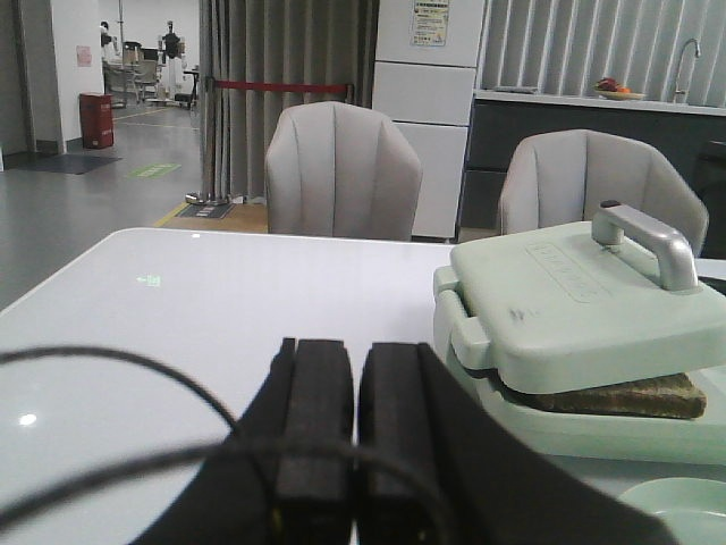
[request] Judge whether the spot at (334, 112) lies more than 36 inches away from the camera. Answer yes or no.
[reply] Yes.
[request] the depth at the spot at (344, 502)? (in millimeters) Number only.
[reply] 72
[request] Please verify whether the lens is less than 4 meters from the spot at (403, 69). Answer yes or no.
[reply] Yes.
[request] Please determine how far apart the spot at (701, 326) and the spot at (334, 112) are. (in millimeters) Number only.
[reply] 1509
